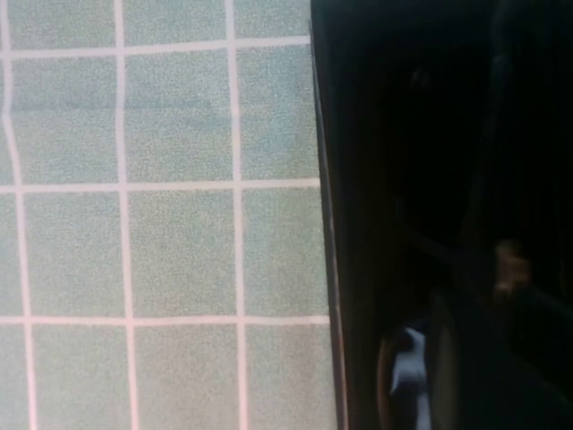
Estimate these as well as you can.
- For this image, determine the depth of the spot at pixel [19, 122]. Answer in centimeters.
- 19.8 cm
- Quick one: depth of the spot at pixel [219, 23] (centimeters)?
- 19.0 cm
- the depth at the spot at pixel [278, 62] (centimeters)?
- 18.8 cm
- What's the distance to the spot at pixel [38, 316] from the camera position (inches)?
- 7.9 in
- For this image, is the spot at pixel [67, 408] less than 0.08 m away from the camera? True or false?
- False
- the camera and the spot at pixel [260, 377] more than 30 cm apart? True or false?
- False
